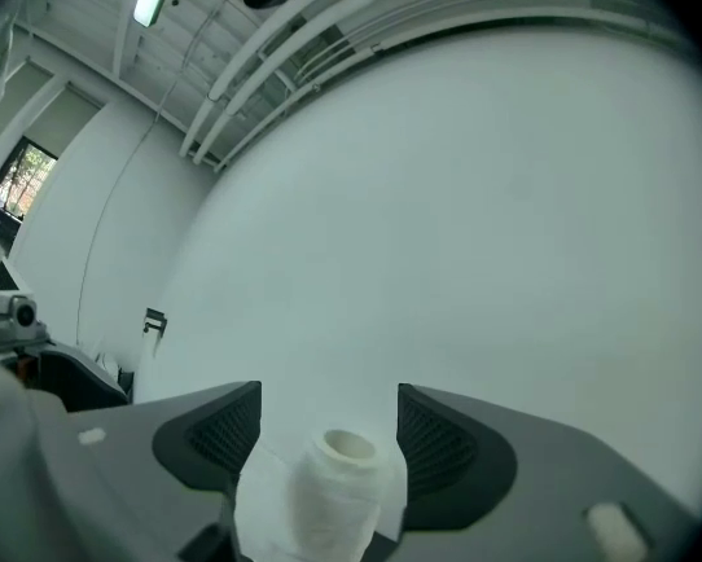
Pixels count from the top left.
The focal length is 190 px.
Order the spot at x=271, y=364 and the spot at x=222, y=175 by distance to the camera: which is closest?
The spot at x=271, y=364.

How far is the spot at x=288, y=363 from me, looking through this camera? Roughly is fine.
9 inches.

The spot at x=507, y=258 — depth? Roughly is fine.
6 inches.

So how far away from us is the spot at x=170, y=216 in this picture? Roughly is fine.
57 inches.

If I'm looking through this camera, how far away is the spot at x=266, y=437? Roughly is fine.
8 inches.

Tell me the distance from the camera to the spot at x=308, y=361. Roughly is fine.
8 inches.

